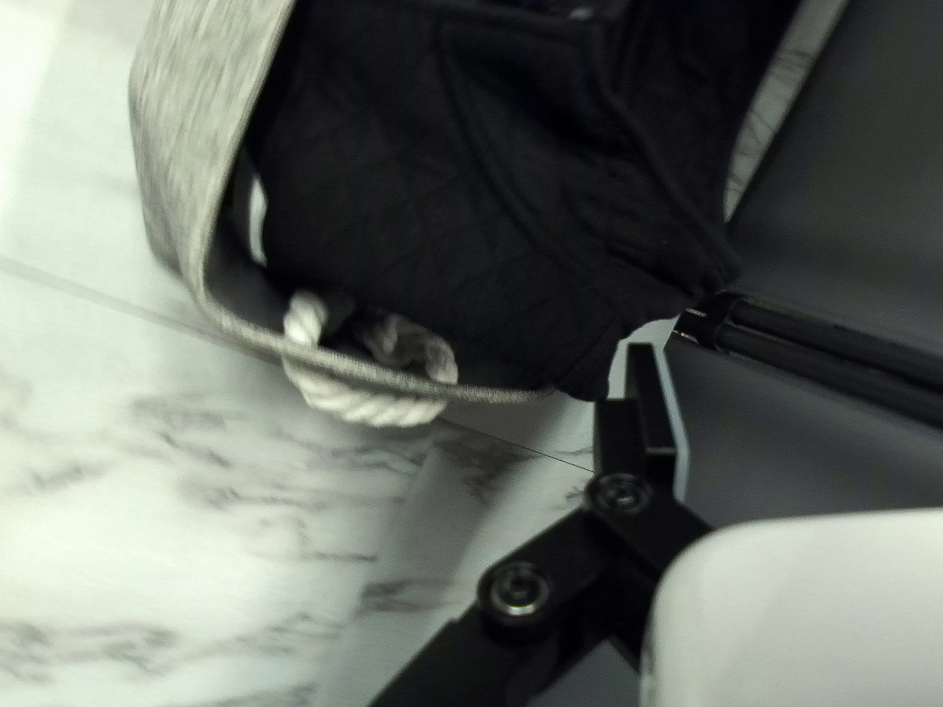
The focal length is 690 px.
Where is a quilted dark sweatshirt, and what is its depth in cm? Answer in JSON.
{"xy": [491, 138], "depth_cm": 26.6}
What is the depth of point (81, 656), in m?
0.381
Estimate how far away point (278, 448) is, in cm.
40.8
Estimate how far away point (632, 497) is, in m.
0.104
